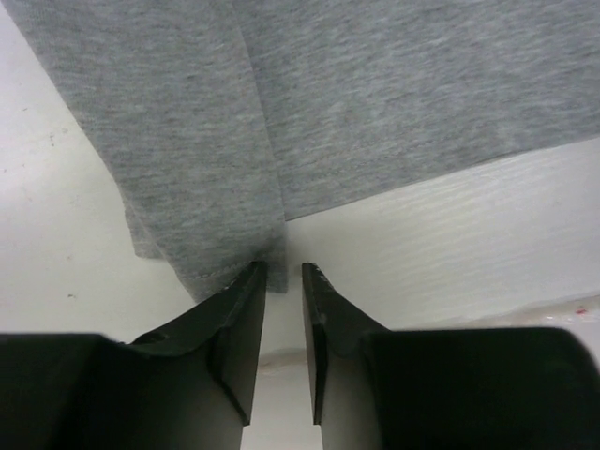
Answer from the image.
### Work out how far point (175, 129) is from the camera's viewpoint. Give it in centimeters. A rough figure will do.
Roughly 13 centimeters

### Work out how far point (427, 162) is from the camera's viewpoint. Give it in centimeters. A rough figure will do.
Roughly 14 centimeters

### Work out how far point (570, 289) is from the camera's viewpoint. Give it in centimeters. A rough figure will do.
Roughly 14 centimeters

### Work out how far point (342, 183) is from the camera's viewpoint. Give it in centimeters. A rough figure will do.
Roughly 15 centimeters

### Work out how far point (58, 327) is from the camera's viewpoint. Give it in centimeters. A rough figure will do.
Roughly 18 centimeters

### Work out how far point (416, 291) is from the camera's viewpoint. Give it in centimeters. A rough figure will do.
Roughly 15 centimeters

